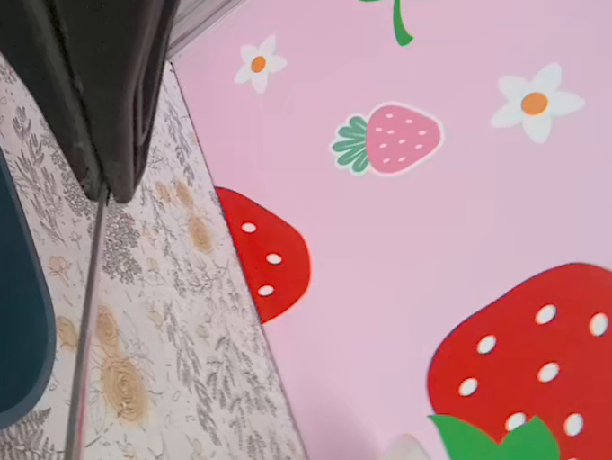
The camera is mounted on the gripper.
(1) Where along the depth axis is the point at (522,220), counting from the camera? A rough figure will do. Answer in a sentence.
Solution: It's about 612 mm away.
(2) Where along the depth axis is the point at (563,24), counting from the camera? A rough figure will do. Answer in a sentence.
Solution: It's about 631 mm away.
(3) Where along the depth axis is the point at (555,421), counting from the camera? A rough figure will do. Answer in a sentence.
Solution: It's about 576 mm away.
(4) Where along the depth axis is the point at (34,48), counting from the camera? A rough figure will do. Answer in a sentence.
Solution: It's about 92 mm away.
